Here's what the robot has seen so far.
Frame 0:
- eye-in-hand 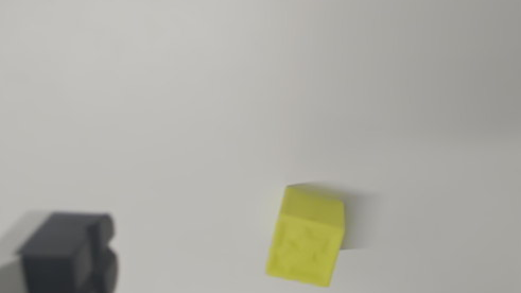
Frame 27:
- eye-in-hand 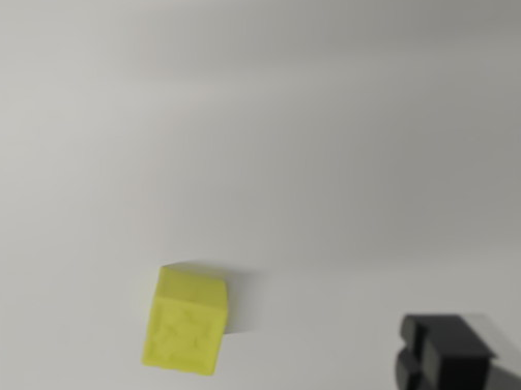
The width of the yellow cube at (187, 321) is 5.6 cm.
